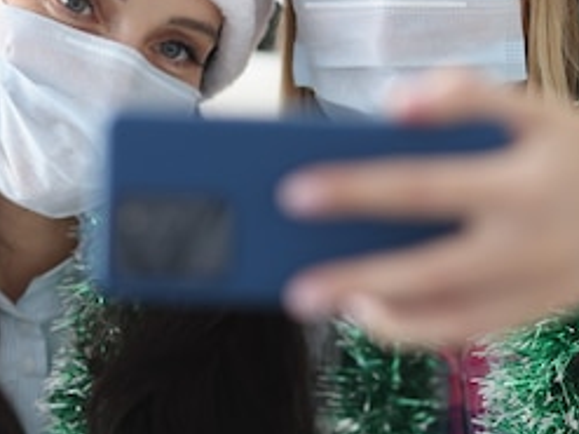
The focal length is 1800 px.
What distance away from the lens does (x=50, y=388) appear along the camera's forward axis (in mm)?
1245

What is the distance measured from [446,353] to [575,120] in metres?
0.61

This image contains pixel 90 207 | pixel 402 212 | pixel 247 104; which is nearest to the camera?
pixel 402 212

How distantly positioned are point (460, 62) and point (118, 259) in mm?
557

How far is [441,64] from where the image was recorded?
1.19 meters

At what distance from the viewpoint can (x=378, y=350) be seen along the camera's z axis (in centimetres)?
128

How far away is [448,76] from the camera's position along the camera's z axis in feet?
2.21

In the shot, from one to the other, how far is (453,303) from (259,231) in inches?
3.0

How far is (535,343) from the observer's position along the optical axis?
118 centimetres

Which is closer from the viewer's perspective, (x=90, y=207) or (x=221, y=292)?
(x=221, y=292)

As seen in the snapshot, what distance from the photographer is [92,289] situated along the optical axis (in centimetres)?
125

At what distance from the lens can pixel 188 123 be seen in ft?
2.18

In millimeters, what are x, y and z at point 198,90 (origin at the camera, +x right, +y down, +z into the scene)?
(-63, -87, 1234)

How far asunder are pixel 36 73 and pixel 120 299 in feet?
0.59

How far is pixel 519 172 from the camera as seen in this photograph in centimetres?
66

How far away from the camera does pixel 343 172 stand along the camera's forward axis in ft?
2.14

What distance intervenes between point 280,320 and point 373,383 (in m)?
0.08

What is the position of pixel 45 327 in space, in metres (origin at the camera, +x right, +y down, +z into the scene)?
(-0.17, 0.08, 1.28)

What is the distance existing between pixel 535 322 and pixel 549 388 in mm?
43

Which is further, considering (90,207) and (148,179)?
(90,207)

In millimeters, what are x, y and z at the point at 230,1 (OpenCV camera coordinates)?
(-39, -143, 1193)

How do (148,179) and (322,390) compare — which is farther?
(322,390)

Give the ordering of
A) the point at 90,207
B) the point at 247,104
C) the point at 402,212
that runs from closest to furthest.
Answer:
1. the point at 402,212
2. the point at 90,207
3. the point at 247,104
